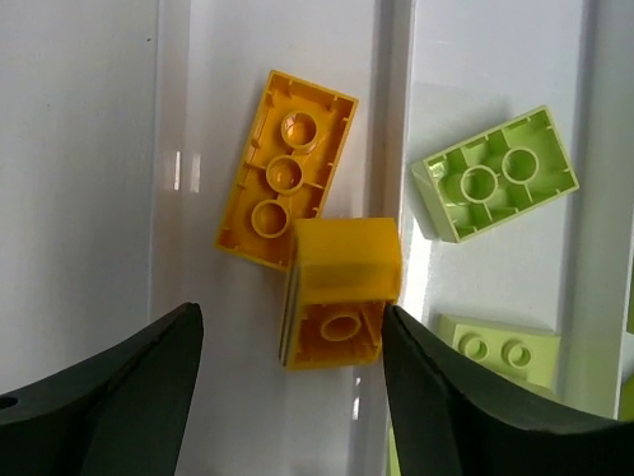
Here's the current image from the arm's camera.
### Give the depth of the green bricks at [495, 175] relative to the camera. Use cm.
The depth is 17.8 cm.

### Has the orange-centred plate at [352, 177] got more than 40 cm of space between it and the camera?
I don't see the orange-centred plate anywhere in the frame.

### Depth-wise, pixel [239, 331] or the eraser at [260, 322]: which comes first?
I don't see the eraser anywhere in the frame.

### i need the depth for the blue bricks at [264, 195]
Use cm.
I can't spot any blue bricks.

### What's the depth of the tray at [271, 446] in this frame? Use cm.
Roughly 19.7 cm from the viewpoint.

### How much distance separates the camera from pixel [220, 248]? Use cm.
Its depth is about 17.1 cm.

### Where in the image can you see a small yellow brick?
[341, 292]

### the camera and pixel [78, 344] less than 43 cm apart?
Yes

